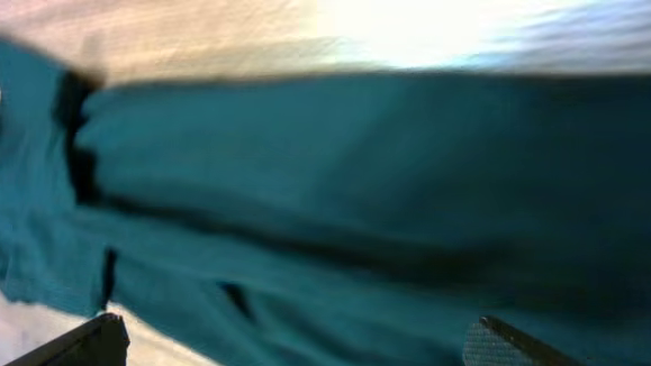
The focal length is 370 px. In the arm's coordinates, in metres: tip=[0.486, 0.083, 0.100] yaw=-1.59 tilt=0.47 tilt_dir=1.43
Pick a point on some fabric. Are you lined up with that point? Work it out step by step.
Fabric: at (367, 168)
Spot straight below the gripper: (388, 207)
Offset right in the image ≈ -0.011 m
Offset up in the image ≈ 0.018 m
Image right, in the arm's axes = (cos(yaw), sin(yaw)) = (cos(-1.59), sin(-1.59)) = (-0.019, -1.000)
Image up, in the arm's axes = (-sin(yaw), cos(yaw)) = (1.000, -0.019)
Move = offset right × image right + offset up × image up = -0.011 × (-0.019, -1.000) + 0.018 × (1.000, -0.019) = (0.018, 0.011) m
Target = tip + move = (0.486, 0.083) + (0.018, 0.011) = (0.504, 0.094) m
Distance to move = √(0.018² + 0.011²) = 0.021 m
Lined up (within 0.02 m)? 0.021 ≥ 0.02, so no
